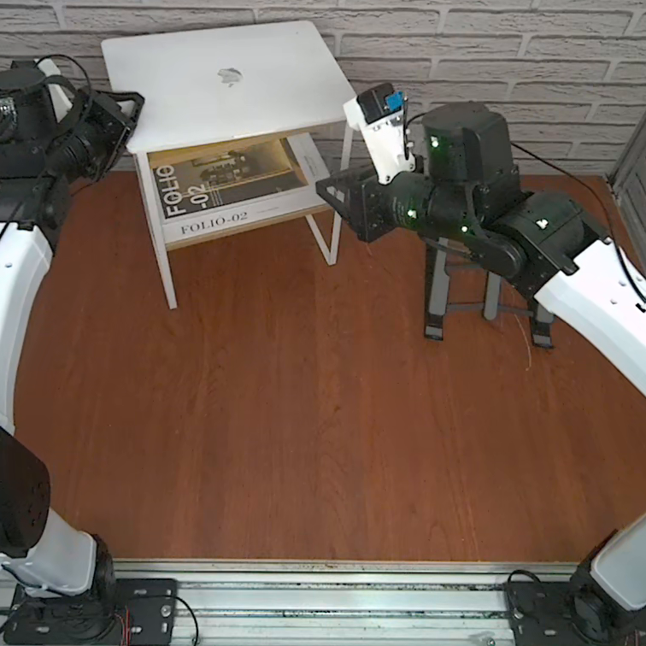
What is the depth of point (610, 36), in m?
1.034
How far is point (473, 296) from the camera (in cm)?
103.4
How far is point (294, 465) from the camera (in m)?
0.874
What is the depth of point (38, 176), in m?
0.587
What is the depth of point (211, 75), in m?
0.815
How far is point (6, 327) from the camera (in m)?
0.481
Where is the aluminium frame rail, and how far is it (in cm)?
(149, 611), 75.1 cm
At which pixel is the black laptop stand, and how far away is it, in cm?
(440, 261), 102.1 cm
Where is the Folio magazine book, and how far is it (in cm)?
(244, 186), 93.9 cm
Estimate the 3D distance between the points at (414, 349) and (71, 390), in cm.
53.6
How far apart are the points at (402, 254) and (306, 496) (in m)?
0.458
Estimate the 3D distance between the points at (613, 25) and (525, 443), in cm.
68.6
